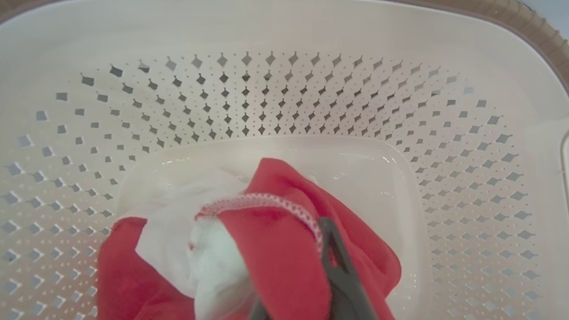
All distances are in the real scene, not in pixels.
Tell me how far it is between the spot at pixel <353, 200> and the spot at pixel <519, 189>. 4.8 inches
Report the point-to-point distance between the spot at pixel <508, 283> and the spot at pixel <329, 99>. 6.2 inches
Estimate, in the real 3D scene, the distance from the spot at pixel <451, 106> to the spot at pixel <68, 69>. 8.1 inches
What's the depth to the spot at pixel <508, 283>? 6.4 inches
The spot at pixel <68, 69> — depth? 6.1 inches
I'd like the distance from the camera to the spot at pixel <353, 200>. 10.0 inches
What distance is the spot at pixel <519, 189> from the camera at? 6.3 inches
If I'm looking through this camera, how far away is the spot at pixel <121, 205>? 9.2 inches
